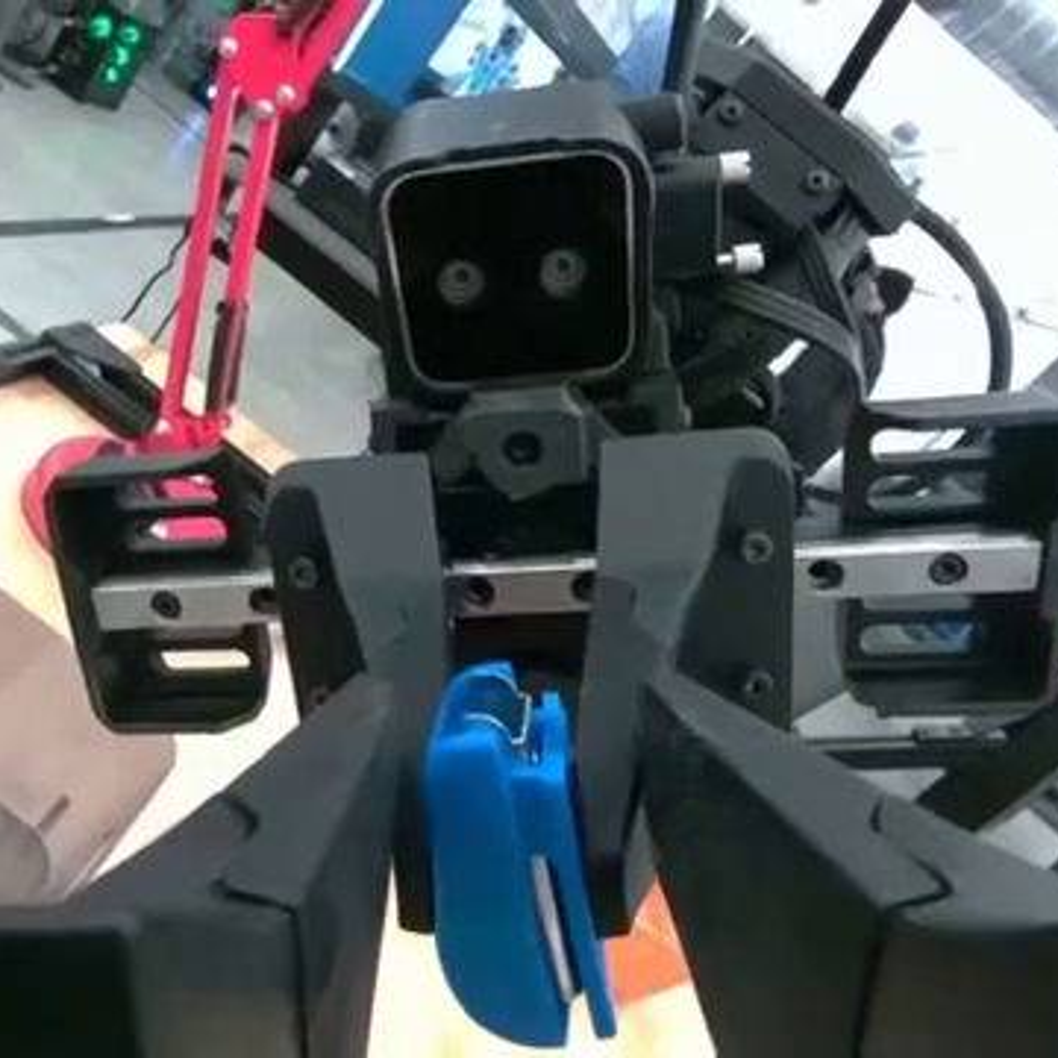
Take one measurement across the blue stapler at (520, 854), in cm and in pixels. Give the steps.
Actual size ≈ 1.5 cm
Endpoints: (433, 869), (576, 846)
Apparent size = √((576 − 433)² + (869 − 846)²) = 145 px
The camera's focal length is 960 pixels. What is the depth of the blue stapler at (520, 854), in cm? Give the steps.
Distance from the camera = focal length × actual size / apparent size = 960 × 1.5 / 145 = 9.9 cm
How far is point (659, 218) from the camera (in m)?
0.168
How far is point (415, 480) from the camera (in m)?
0.153
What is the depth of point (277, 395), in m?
3.148
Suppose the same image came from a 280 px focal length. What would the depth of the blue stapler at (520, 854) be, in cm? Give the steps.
Distance from the camera = focal length × actual size / apparent size = 280 × 1.5 / 145 = 2.9 cm
